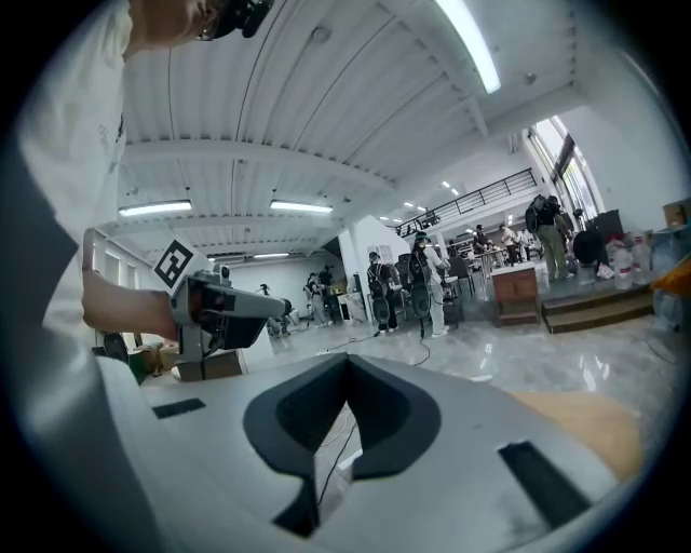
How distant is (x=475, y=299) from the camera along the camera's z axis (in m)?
2.48

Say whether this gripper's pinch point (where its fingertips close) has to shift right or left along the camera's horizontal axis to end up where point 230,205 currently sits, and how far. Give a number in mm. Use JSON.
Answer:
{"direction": "left", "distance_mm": 2207}

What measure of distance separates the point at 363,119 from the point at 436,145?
143.6cm

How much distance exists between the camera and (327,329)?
4236mm

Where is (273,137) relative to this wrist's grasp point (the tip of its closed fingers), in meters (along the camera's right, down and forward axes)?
(-0.870, -1.656, 1.465)

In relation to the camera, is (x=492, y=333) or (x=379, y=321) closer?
(x=492, y=333)

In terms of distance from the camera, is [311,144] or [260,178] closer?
[311,144]

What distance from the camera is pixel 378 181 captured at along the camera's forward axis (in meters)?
2.86

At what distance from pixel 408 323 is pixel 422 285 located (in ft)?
4.47

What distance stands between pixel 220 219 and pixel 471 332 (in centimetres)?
500.8

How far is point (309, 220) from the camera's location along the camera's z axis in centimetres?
399.7

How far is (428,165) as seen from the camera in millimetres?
2534

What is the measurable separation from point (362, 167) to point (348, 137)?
0.76 meters

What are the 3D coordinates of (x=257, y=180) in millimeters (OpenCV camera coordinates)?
(-1414, -1415, 2243)

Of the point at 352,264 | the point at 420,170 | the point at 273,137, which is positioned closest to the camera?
the point at 273,137

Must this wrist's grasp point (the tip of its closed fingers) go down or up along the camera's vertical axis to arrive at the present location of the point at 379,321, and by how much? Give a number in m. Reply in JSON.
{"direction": "down", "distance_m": 1.004}

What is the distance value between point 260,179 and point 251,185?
21.3 centimetres

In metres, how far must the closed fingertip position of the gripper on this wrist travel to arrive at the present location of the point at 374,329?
3.64

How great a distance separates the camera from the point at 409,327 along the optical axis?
299.8cm

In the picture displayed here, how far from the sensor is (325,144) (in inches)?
74.67

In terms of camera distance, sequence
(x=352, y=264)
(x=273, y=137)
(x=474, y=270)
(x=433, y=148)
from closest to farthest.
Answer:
1. (x=273, y=137)
2. (x=433, y=148)
3. (x=474, y=270)
4. (x=352, y=264)

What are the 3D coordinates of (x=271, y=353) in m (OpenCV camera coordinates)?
(-1.452, 1.661, 2.823)

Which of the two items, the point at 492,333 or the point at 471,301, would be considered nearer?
the point at 492,333

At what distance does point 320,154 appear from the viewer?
6.827ft

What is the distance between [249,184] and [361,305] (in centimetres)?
375.6

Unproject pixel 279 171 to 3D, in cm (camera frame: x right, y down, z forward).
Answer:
(-102.6, -151.0, 219.1)

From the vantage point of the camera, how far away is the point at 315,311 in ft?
15.62
